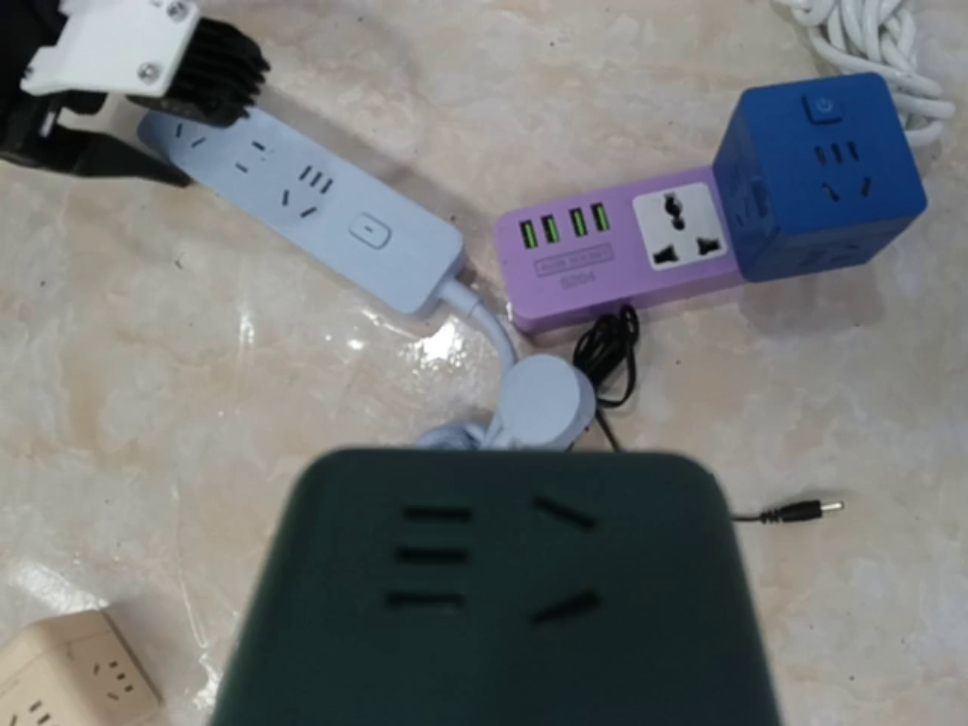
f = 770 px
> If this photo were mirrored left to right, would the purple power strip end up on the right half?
no
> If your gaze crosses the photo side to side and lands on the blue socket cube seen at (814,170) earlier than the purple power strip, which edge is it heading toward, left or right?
left
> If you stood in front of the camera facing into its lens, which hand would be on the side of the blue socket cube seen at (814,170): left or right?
left
